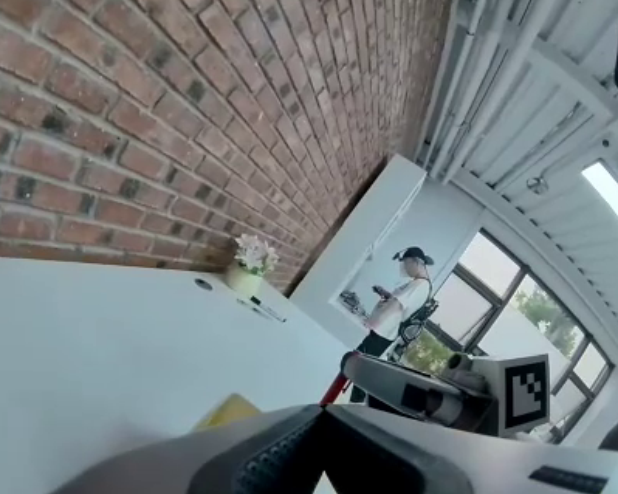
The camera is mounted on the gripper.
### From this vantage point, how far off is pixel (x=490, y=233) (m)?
2.547 meters

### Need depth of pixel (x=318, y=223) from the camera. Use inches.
56.6 inches

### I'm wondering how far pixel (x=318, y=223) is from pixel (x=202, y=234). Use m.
0.843 meters

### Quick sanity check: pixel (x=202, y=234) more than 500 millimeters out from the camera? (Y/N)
Y

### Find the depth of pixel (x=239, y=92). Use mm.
510 millimeters

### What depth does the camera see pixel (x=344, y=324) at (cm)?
155.4 centimeters

